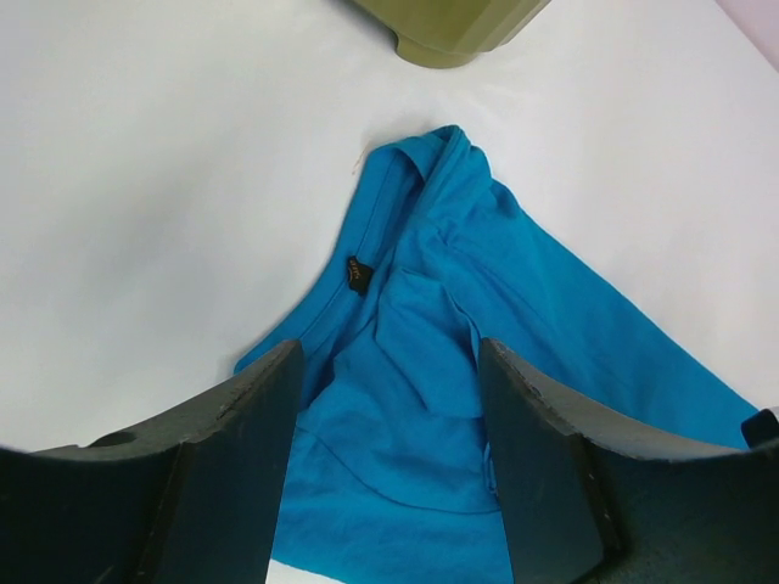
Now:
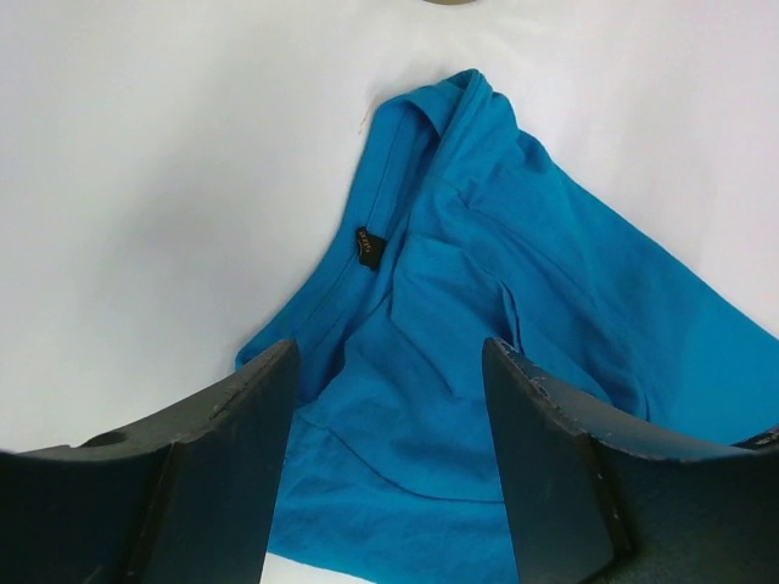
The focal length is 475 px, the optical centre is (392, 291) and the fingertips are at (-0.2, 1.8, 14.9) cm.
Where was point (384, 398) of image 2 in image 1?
[367, 410]
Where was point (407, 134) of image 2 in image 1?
[395, 177]
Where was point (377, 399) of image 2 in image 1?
[362, 411]
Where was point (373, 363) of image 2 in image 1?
[358, 377]
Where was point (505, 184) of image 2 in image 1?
[479, 225]
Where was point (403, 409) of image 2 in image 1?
[384, 421]
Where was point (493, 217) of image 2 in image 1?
[468, 253]
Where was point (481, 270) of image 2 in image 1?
[455, 301]
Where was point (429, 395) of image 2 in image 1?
[406, 410]
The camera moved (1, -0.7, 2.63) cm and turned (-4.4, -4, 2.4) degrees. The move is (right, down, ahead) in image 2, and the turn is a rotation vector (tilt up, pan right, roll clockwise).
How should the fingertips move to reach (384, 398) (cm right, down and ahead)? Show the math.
Match in image 1: (367, 410)
Lens distortion: small
Corrected for the turn = (367, 410) rotated by (4.4, 4, -2.4) degrees = (404, 372)
Disparity in y = 372 - 398 = -26 px
Pixels from centre = 372 - 291 = 81 px
Depth = (focal length * move down - pixels from centre * move ahead) / disparity = (475 * (-0.7) - 81 * 2.63) / (-26) = (-332.5 - 213.03) / (-26) = -545.53 / (-26) = 21.0 cm
Right of the camera = (x - centre x) * depth / focal length = (384 - 392) * 21.0 / 475 = -0.4 cm
Down from the camera = (y - centre y) * depth / focal length = (398 - 291) * 21.0 / 475 = 4.7 cm
From the fingertips = (right, down, depth) - fingertips = (-0.4, 4.7, 21.0) - (-0.2, 1.8, 14.9) = (-0.2, 2.9, 6.1) cm
If I closed now, would that point be between the fingertips? no
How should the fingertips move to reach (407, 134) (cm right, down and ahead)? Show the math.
Match in image 1: (395, 177)
Lens distortion: small
Corrected for the turn = (395, 177) rotated by (4.4, 4, -2.4) degrees = (423, 137)
Disparity in x = 423 - 407 = 16 px
Pixels from centre = 423 - 392 = 31 px
Depth = (focal length * move right - pixels from centre * move ahead) / disparity = (475 * 1 - 31 * 2.63) / 16 = (475 - 81.53) / 16 = 393.47 / 16 = 24.6 cm
Right of the camera = (x - centre x) * depth / focal length = (407 - 392) * 24.6 / 475 = 0.8 cm
Down from the camera = (y - centre y) * depth / focal length = (134 - 291) * 24.6 / 475 = -8.1 cm
From the fingertips = (right, down, depth) - fingertips = (0.8, -8.1, 24.6) - (-0.2, 1.8, 14.9) = (1.0, -9.9, 9.7) cm
If I closed now, would that point be between the fingertips? no
